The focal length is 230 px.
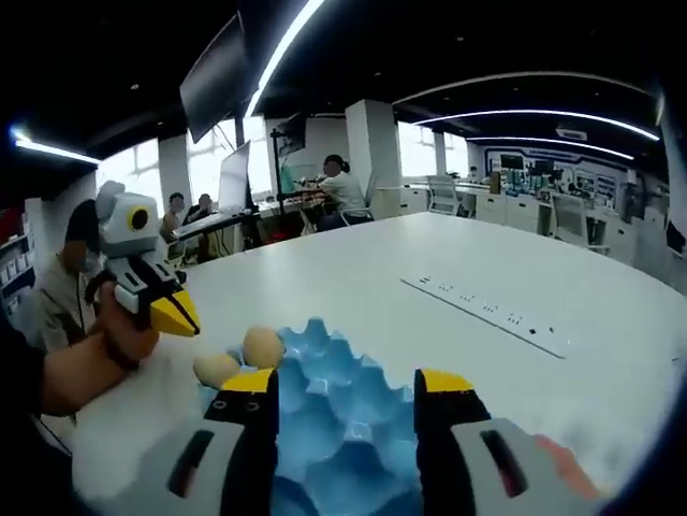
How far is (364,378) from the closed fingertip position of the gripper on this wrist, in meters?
0.049

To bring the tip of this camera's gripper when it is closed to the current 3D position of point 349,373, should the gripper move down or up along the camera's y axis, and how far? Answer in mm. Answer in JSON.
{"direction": "down", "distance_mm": 33}

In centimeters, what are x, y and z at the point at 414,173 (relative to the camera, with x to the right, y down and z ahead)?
(169.8, -232.1, 514.2)

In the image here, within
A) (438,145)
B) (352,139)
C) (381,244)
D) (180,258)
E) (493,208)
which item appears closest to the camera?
(381,244)

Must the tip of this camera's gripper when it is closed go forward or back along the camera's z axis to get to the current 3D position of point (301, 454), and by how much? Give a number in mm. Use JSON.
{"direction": "back", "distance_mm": 29}

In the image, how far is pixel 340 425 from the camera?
0.120 metres

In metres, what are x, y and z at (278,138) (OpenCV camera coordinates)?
(-0.621, -1.168, 1.755)

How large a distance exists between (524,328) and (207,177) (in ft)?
15.338

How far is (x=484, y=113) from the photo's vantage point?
334.6 cm

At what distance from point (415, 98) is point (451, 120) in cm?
163.4

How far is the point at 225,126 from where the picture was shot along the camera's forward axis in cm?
324.2

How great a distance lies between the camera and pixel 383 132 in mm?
3825

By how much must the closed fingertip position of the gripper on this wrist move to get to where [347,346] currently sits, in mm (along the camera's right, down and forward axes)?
(-11, 18, 72)

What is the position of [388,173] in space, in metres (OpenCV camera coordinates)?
(0.806, -1.818, 4.120)

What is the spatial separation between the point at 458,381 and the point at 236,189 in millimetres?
820

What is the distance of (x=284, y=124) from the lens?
64.90 inches

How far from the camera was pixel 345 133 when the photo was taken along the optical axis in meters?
4.429

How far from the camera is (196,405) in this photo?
15.4cm

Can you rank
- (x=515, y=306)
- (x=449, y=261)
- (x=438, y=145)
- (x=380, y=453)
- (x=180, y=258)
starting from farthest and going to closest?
(x=438, y=145)
(x=180, y=258)
(x=449, y=261)
(x=515, y=306)
(x=380, y=453)

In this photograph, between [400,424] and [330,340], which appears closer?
[400,424]

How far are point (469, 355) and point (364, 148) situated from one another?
435.4 cm

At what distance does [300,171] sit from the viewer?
4243mm

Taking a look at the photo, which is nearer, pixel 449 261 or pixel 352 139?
pixel 449 261

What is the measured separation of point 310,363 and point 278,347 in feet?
0.108

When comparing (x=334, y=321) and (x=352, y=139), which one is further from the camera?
(x=352, y=139)

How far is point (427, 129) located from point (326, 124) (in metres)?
2.798

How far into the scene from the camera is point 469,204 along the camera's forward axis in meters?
2.481
